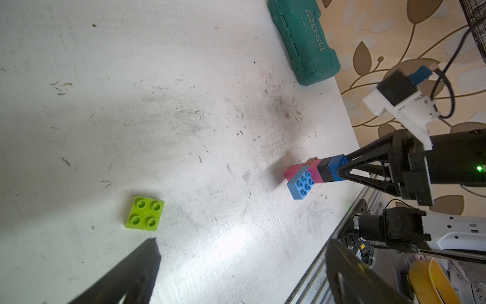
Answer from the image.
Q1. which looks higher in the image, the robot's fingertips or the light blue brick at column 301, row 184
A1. the light blue brick at column 301, row 184

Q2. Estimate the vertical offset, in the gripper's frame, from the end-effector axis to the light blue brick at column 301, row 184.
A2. 3.9 inches down

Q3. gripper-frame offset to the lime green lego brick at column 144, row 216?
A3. 4.3 inches left, then 2.2 inches down, then 2.9 inches forward

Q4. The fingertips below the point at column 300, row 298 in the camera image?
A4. no

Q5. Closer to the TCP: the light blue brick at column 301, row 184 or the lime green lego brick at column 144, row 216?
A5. the lime green lego brick

